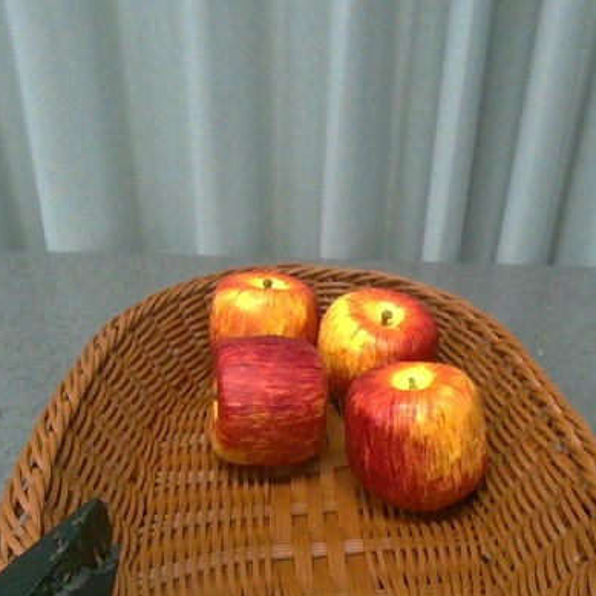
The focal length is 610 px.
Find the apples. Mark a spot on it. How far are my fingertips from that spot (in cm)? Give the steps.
Where the fingertips would meet: pixel (354, 505), depth ≈ 10.2 cm
Apples: pixel (412, 434), depth ≈ 26.2 cm
Forward = object depth - fingertip depth = 26.2 - 10.2 = 16.0 cm
Right of the fingertips ≈ 3.9 cm
Down from the fingertips ≈ 0.4 cm
Distance = √(forward² + right² + down²) = √(16.0² + 3.9² + 0.4²) = 16.5 cm
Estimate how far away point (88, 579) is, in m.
0.088
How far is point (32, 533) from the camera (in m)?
0.208
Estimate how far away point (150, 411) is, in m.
0.352
